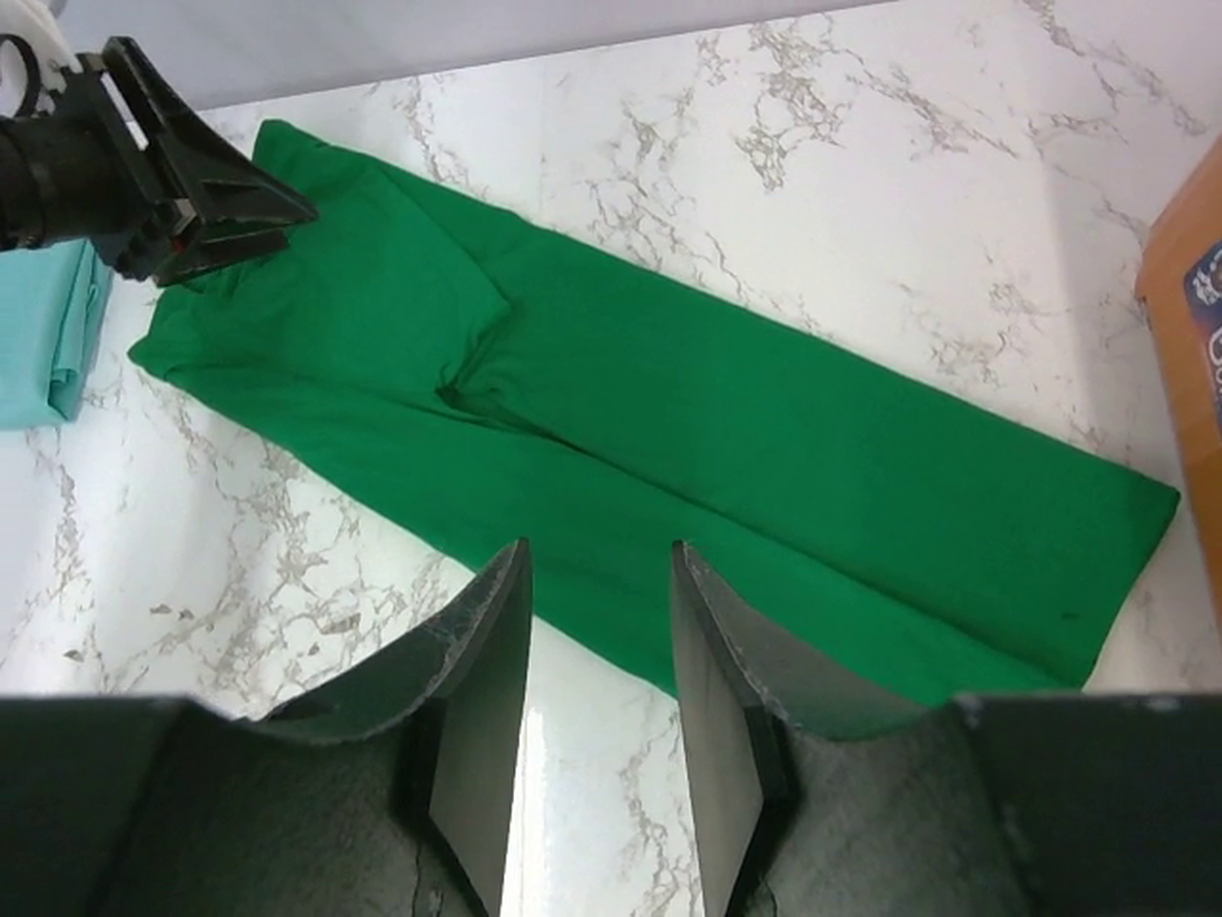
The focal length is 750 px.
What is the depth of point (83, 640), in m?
0.47
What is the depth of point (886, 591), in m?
0.38
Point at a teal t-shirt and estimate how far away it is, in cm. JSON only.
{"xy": [48, 335], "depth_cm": 51.6}
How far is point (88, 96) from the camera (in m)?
0.36
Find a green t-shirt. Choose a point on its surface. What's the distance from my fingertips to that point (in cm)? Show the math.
Where the fingertips would meet: pixel (597, 564), depth ≈ 14.9 cm
Green t-shirt: pixel (726, 440), depth ≈ 42.1 cm
Forward = object depth − fingertip depth = 42.1 − 14.9 = 27.2 cm
Right of the fingertips ≈ 6.9 cm
Down from the fingertips ≈ -3.2 cm
Straight-line distance = √(forward² + right² + down²) = √(27.2² + 6.9² + (-3.2)²) = 28.2 cm
